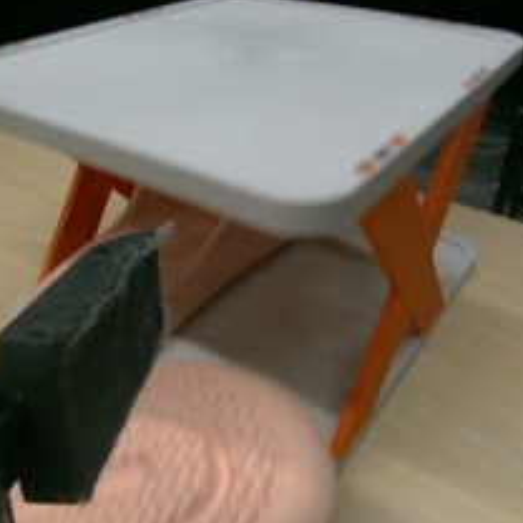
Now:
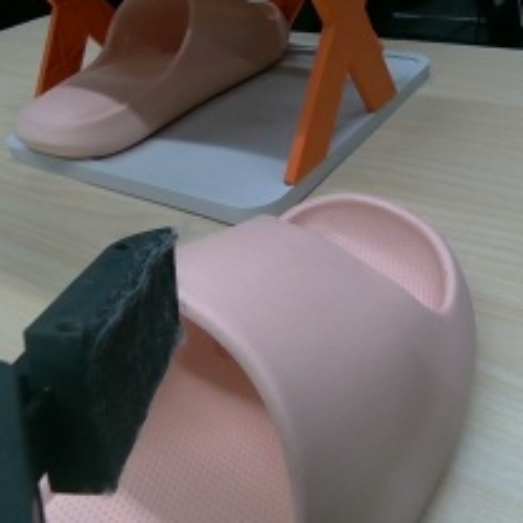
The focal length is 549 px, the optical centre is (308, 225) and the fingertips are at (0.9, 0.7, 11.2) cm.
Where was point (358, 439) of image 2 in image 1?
out of view
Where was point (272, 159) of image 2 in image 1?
[312, 406]
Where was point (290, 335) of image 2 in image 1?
out of view
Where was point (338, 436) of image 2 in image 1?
out of view
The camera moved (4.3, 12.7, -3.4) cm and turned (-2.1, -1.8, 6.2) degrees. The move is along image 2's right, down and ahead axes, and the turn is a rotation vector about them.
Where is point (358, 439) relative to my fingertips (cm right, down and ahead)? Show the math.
Same point in image 1: out of view, so can't triangulate
Depth by eye ≈ 13.6 cm
Right of the camera = (x - centre x) * depth / focal length = (358 - 308) * 13.6 / 549 = 1.2 cm
Down from the camera = (y - centre y) * depth / focal length = (439 - 225) * 13.6 / 549 = 5.3 cm
From the fingertips = (right, down, depth) - fingertips = (1.2, 5.3, 13.6) - (0.9, 0.7, 11.2) = (0.3, 4.6, 2.4) cm
Between the fingers? no
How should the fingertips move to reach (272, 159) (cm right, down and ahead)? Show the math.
Same point in image 1: (312, 406)
Lens distortion: small
Corrected for the turn = (312, 406) rotated by (2.1, 1.8, -6.2) degrees = (347, 382)
Parallax in y = 382 - 159 = 223 px
Pixels from centre = 382 - 225 = 157 px
Depth = (focal length * move down - pixels from centre * move ahead) / parallax = (549 * 12.7 - 157 * (-3.4)) / 223 = (6972.3 - (-533.8)) / 223 = 7506.1 / 223 = 33.7 cm
Right of the camera = (x - centre x) * depth / focal length = (272 - 308) * 33.7 / 549 = -2.2 cm
Down from the camera = (y - centre y) * depth / focal length = (159 - 225) * 33.7 / 549 = -4.1 cm
From the fingertips = (right, down, depth) - fingertips = (-2.2, -4.1, 33.7) - (0.9, 0.7, 11.2) = (-3.1, -4.8, 22.5) cm
Between the fingers? no
